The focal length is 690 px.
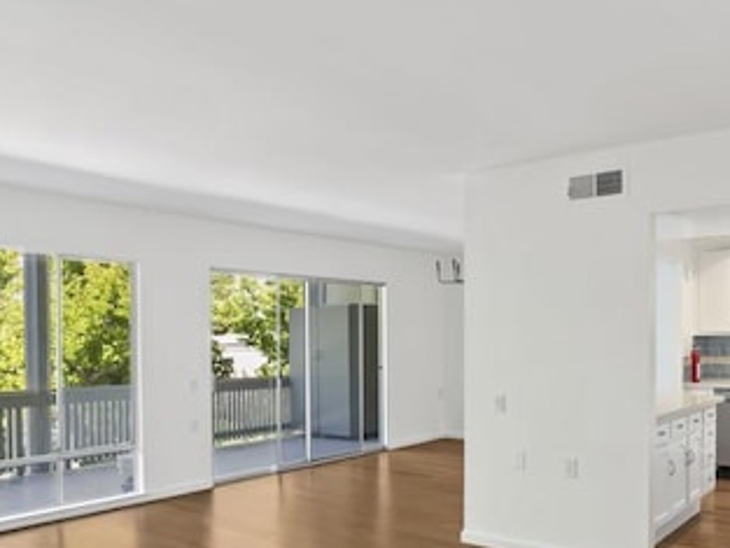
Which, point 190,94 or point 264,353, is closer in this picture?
point 190,94

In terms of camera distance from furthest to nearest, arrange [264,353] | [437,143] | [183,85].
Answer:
[264,353], [437,143], [183,85]

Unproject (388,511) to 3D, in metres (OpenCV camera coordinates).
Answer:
(0.22, 2.09, 5.89)

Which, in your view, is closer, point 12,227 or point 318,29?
point 318,29

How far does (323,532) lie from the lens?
531 cm

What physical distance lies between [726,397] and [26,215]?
260 inches

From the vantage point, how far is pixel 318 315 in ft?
28.0

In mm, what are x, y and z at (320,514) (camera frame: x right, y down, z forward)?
(-365, 2092, 5904)

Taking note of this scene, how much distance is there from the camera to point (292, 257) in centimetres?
817

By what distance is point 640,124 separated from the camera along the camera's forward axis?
3811 millimetres

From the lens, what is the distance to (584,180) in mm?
4420

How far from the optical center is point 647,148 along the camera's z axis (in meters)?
4.13

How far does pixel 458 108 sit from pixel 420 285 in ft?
20.5

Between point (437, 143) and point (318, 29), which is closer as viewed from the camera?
point (318, 29)

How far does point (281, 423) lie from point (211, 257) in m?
2.04

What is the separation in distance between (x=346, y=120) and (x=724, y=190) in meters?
2.18

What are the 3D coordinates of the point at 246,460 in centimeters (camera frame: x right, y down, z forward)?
(-130, 213, 789)

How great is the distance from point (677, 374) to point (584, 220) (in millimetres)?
2563

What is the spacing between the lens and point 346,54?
3.15m

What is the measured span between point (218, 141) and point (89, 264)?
2.65 m

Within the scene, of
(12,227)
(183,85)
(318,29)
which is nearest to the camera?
(318,29)

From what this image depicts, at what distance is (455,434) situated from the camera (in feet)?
33.2

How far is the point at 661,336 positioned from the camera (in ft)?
19.0
